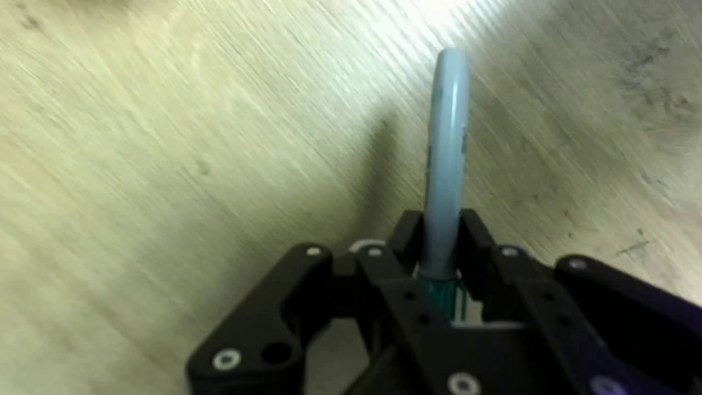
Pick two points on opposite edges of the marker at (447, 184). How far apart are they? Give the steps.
Real span: about 1.3 cm
Edges: (426, 183), (461, 185)
Span in pixels = sqrt((461 - 426)^2 + (185 - 183)^2) = 35 px
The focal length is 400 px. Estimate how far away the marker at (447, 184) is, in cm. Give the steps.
Distance from the camera = focal length * real span / span in pixels = 400 * 1.3 / 35 = 14.9 cm
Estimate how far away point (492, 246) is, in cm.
13.4
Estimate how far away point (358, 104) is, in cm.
24.3
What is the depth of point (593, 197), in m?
0.255
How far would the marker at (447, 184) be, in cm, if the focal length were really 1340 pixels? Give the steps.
Distance from the camera = focal length * real span / span in pixels = 1340 * 1.3 / 35 = 49.8 cm
